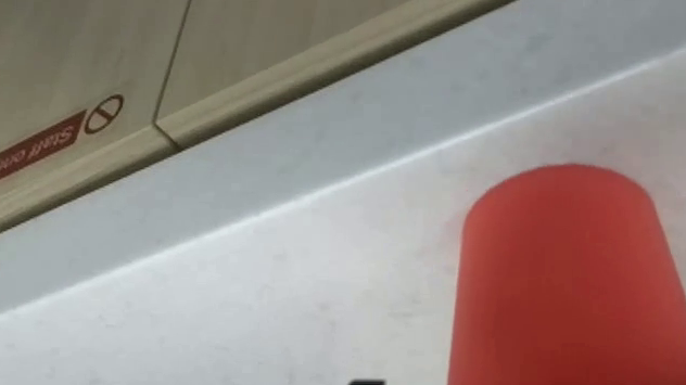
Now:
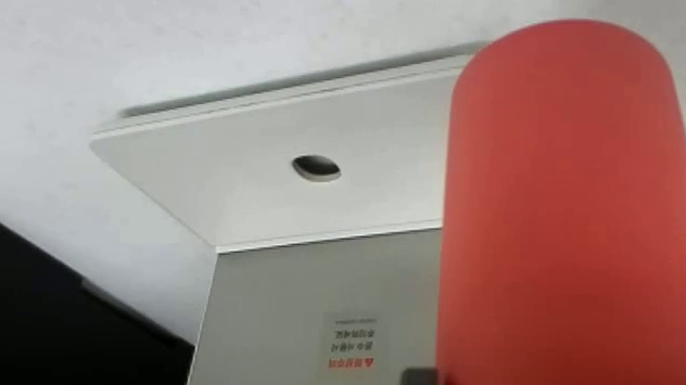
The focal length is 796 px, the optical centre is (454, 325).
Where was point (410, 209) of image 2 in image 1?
out of view
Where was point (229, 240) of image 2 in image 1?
out of view
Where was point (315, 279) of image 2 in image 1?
out of view
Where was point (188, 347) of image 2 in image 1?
out of view
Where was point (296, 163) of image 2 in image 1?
out of view
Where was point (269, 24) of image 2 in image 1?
out of view
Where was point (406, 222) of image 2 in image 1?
out of view
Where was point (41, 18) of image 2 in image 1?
out of view
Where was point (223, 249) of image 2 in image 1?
out of view
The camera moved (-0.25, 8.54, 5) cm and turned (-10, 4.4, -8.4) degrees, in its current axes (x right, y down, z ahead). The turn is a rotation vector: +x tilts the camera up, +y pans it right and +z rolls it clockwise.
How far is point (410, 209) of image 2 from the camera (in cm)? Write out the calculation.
In image 1: out of view, so can't triangulate
Depth ≈ 36.8 cm
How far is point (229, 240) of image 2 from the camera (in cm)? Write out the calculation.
In image 1: out of view, so can't triangulate
Depth ≈ 39.8 cm
